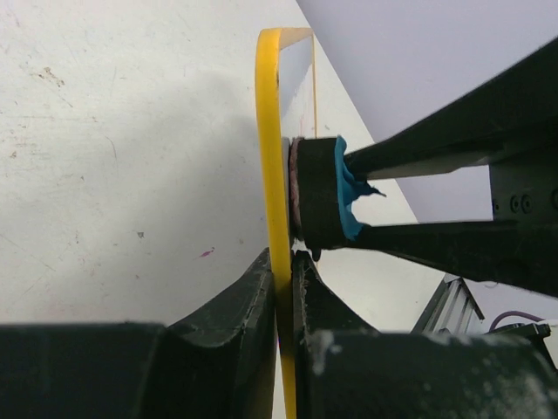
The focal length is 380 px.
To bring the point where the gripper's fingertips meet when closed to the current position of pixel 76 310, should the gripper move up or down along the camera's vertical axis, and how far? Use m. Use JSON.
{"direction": "down", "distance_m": 0.037}

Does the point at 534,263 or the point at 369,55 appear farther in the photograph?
the point at 369,55

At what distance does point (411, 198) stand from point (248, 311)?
0.720 meters

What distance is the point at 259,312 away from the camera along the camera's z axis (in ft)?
0.284

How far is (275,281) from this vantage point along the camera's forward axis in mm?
115

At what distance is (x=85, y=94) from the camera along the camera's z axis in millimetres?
286

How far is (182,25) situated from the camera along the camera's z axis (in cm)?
42.6

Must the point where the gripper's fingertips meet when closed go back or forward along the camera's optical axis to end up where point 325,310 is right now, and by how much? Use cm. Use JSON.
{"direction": "back", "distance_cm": 6.3}

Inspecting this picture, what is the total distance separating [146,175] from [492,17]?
0.650 m

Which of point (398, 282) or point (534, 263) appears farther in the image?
point (398, 282)

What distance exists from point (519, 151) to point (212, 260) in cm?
22.9

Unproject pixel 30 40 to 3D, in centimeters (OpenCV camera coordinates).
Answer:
(-17.4, -11.8, 27.3)

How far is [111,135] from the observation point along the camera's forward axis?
28.6 centimetres

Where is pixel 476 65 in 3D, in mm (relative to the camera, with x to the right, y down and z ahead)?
(352, -257, 652)

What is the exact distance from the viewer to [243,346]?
0.067 m

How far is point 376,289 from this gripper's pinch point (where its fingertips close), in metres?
0.358

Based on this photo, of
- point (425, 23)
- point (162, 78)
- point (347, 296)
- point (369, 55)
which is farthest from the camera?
point (369, 55)

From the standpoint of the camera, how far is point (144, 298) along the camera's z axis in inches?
9.66

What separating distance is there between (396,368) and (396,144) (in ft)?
0.356

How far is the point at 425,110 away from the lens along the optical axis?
0.712 meters

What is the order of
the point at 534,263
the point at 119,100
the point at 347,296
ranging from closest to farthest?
the point at 534,263 → the point at 119,100 → the point at 347,296

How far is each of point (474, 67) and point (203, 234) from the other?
1.976 ft

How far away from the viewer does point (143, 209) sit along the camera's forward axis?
0.277 meters

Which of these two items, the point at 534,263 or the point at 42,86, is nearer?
the point at 534,263

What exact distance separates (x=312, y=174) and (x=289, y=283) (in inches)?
1.37

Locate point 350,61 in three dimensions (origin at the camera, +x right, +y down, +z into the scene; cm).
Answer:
(15.0, -30.6, 77.7)

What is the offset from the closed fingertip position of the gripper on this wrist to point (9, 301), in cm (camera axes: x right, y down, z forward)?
(-13.8, 2.7, 4.4)
